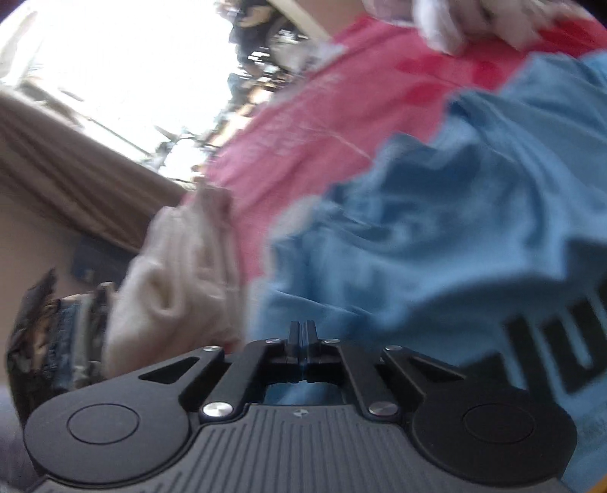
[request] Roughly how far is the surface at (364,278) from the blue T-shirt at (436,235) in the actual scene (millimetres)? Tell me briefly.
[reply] The distance from the surface at (364,278) to the blue T-shirt at (436,235) is 59 mm.
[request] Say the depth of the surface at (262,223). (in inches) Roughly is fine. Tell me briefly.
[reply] The camera is separated from the surface at (262,223) by 13 in.
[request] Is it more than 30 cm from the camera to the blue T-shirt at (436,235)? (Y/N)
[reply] N
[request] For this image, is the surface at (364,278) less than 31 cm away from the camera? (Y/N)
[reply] Y
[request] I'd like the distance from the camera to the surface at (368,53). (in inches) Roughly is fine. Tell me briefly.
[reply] The depth of the surface at (368,53) is 14 in.
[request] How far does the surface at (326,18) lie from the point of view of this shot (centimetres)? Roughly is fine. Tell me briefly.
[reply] The surface at (326,18) has a depth from the camera of 104 cm.
